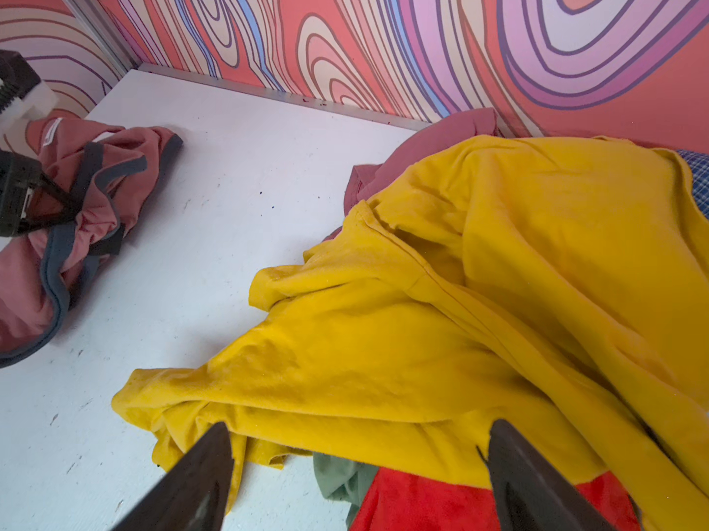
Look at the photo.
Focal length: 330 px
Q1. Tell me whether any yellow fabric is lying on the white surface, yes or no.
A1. Yes, yellow fabric is lying on the white surface.

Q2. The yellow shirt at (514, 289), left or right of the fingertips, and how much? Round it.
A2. right 10 centimeters

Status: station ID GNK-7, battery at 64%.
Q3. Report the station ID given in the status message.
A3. The station ID is GNK-7.

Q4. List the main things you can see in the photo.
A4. There is a pile of crumpled fabric in several colours, a separate piece of cloth with dark trim, a white surface, a wavy-patterned backdrop and some dark gripper parts.

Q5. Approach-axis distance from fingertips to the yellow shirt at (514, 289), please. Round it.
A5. 11 centimeters

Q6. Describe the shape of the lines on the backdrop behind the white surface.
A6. The lines are curvy, forming swirling waves and nested rounded loops.

